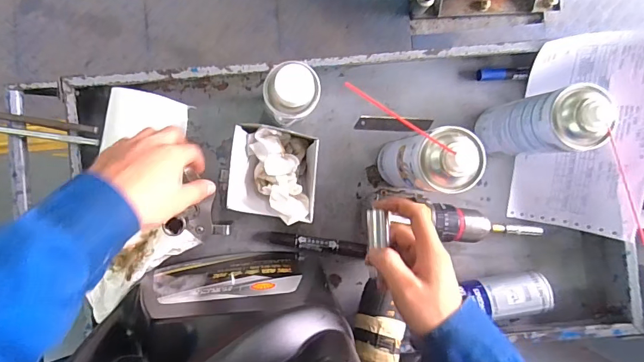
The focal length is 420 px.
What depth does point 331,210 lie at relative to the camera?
55.4 cm

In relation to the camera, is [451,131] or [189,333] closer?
[189,333]

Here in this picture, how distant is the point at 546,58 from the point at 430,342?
0.39 metres

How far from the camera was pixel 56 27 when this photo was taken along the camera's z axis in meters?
1.15

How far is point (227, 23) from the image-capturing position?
1.20 metres

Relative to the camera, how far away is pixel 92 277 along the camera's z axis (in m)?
0.31

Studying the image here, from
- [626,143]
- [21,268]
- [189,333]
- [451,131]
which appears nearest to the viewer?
[21,268]

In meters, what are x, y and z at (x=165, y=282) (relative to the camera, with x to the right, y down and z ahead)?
(-0.179, 0.116, 0.462)

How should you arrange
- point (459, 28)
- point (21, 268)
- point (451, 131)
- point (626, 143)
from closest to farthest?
point (21, 268), point (451, 131), point (626, 143), point (459, 28)

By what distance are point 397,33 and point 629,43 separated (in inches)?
32.22

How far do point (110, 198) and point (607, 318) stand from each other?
0.63 m

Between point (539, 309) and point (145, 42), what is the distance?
1.16 m

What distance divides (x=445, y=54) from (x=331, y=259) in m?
0.29

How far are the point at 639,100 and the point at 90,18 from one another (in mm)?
1283

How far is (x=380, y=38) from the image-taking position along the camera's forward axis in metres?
1.27

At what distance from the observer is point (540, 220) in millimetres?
589

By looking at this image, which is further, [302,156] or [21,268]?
[302,156]

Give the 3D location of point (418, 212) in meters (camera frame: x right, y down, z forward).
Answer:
(0.085, 0.028, 0.394)

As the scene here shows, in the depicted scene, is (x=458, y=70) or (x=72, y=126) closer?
(x=72, y=126)

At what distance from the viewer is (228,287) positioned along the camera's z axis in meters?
0.37

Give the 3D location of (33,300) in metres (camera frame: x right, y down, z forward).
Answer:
(-0.186, 0.077, 0.252)

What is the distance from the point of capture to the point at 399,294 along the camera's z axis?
14.32 inches

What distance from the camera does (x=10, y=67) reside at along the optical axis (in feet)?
3.80
